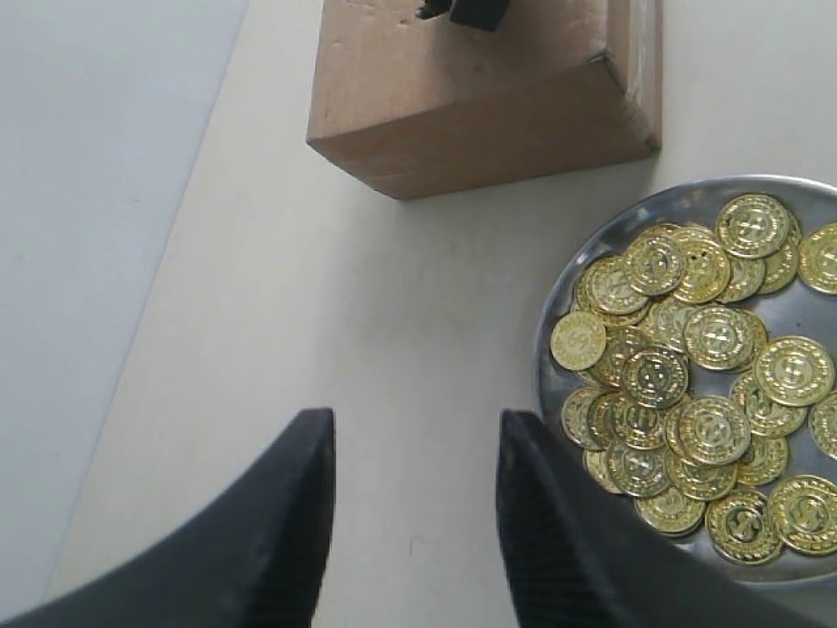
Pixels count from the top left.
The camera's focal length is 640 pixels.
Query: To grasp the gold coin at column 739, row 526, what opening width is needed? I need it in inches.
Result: 1.1
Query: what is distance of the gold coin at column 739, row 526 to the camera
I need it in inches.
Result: 12.2
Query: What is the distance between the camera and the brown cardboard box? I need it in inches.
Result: 14.0
